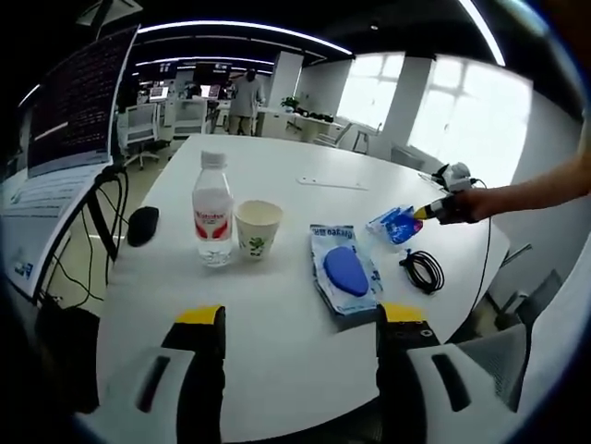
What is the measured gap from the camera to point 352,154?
3.856ft

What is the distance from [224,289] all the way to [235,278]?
2.6 cm

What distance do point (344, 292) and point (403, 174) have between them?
1.178 m

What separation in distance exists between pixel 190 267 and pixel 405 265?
426 millimetres

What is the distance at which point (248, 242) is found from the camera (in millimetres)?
285

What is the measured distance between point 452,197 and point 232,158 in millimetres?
712

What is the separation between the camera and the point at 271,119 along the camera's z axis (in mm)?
2919

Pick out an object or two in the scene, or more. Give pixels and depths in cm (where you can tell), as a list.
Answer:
- white worktop [305,213]: 47.4 cm
- smaller blue packet [395,225]: 45.0 cm
- paper cup [258,228]: 26.7 cm
- laptop [72,112]
- black mouse [142,225]: 26.8 cm
- long white strip [331,183]: 67.0 cm

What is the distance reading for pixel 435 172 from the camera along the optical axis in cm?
222.8

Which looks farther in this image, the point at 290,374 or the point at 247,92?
the point at 247,92

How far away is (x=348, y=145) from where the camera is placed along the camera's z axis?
3.680 metres

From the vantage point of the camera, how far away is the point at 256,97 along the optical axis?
2.305 metres

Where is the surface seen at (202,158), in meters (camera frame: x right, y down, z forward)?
(-0.113, -0.072, 0.194)

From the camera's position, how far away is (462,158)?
6.035 ft

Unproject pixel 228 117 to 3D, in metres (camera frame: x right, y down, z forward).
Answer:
(-1.082, -1.535, 2.452)

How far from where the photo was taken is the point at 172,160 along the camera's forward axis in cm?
56.0

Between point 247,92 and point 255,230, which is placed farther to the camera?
point 247,92

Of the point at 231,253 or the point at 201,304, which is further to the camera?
the point at 231,253
